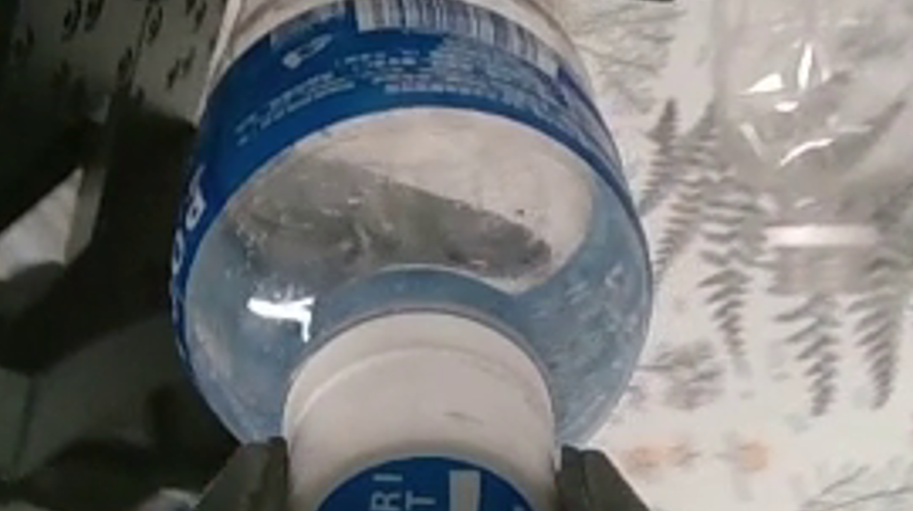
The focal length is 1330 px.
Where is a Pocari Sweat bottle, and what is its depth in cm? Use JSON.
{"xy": [410, 255], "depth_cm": 16.1}
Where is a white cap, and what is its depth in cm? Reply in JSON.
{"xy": [417, 414], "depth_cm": 13.2}
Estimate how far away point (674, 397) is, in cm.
44.2
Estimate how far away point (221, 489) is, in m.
0.123
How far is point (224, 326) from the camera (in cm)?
17.0
